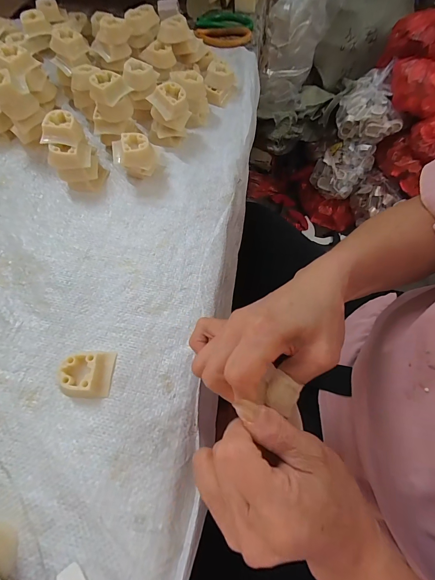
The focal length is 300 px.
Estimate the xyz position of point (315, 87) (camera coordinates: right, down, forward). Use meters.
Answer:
(0.363, -0.758, 1.066)

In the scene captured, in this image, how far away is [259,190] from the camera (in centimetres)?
124.2

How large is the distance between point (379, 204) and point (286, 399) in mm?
1069

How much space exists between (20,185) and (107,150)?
0.370 feet

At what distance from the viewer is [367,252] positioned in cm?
23.8

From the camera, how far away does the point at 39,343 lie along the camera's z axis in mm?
279

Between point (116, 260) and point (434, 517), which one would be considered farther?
point (116, 260)

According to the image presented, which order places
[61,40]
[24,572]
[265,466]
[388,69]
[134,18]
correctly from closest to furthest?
1. [265,466]
2. [24,572]
3. [61,40]
4. [134,18]
5. [388,69]

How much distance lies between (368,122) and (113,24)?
0.895 m

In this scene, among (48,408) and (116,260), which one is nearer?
(48,408)

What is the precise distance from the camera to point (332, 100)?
40.55 inches

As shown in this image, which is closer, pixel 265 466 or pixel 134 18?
pixel 265 466

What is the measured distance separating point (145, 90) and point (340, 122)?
3.125 ft

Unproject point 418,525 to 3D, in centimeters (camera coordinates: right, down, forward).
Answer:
(15.2, 17.7, 23.4)

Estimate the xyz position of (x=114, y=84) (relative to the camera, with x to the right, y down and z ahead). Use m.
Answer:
(-0.115, -0.232, 0.325)

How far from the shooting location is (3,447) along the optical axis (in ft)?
0.792

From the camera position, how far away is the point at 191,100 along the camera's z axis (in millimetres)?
382

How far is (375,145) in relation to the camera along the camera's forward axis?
3.381 feet

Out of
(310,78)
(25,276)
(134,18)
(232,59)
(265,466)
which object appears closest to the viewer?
(265,466)

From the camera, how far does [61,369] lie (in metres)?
0.253

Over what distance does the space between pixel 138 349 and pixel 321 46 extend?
125.2 centimetres

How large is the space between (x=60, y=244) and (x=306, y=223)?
106.6 centimetres

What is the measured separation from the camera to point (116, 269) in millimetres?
313
